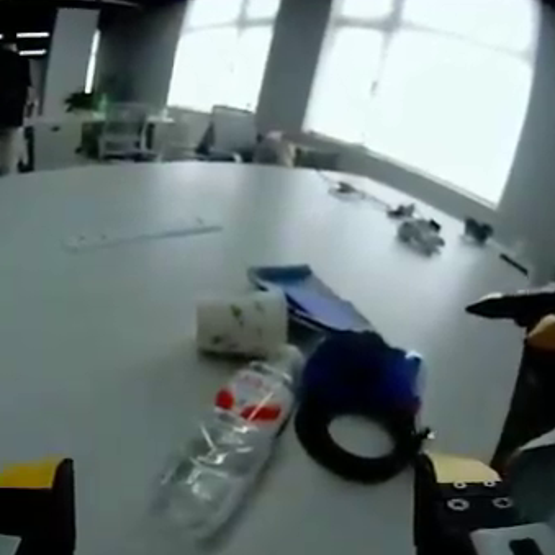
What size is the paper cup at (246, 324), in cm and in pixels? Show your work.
Actual size ≈ 8.3 cm
Opposite edges: (197, 324), (287, 324)
Apparent size = 287 - 197 = 90 px
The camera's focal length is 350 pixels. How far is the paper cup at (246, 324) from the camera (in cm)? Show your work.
Depth = focal length * actual size / apparent size = 350 * 8.3 / 90 = 32.3 cm
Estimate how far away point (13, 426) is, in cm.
22.6
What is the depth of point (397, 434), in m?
0.28
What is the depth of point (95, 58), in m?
4.51
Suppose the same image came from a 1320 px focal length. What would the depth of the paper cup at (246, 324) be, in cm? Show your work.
Depth = focal length * actual size / apparent size = 1320 * 8.3 / 90 = 121.7 cm
